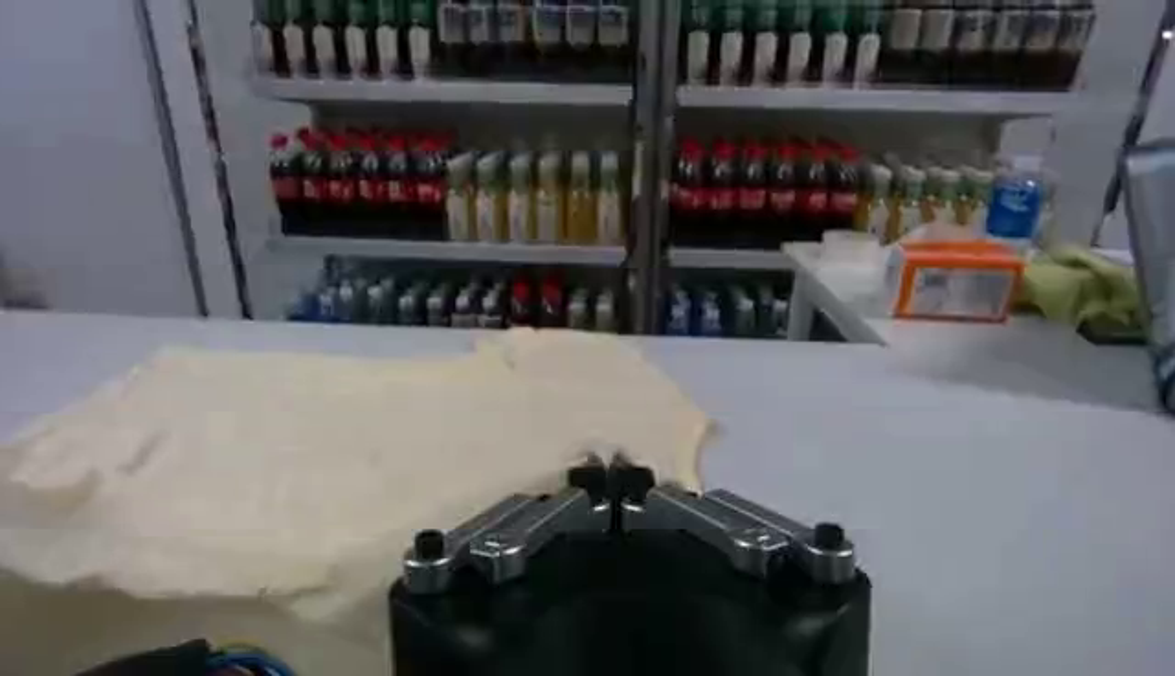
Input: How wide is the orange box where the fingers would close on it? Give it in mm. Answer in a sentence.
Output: I'd say 100 millimeters.
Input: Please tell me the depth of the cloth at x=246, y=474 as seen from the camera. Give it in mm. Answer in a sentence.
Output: It's roughly 450 millimeters from the lens.
